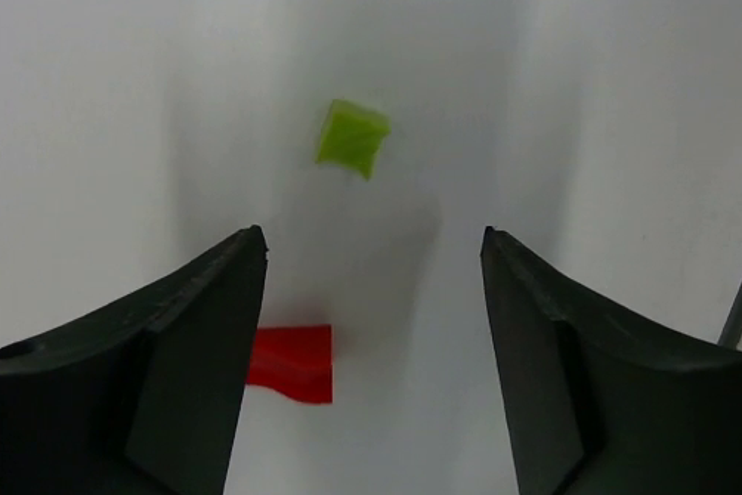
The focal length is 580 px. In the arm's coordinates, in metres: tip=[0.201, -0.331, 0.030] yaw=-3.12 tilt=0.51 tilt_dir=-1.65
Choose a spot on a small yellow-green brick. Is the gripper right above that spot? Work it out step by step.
Small yellow-green brick: pixel (352, 136)
Going straight down, the gripper lands at: (369, 205)
Gap right in the image ~ -0.004 m
Gap up in the image ~ 0.024 m
Image right, in the arm's axes = (cos(yaw), sin(yaw)) = (cos(-3.12), sin(-3.12)) = (-1.000, -0.022)
Image up, in the arm's axes = (-sin(yaw), cos(yaw)) = (0.022, -1.000)
Move = gap right * image right + gap up * image up = -0.004 * (-1.000, -0.022) + 0.024 * (0.022, -1.000) = (0.005, -0.024) m
New position = tip + move = (0.201, -0.331) + (0.005, -0.024) = (0.206, -0.355) m
Distance to move = sqrt(0.005**2 + (-0.024)**2) = 0.025 m
Lined up (within 0.02 m)? 0.025 >= 0.02, so no
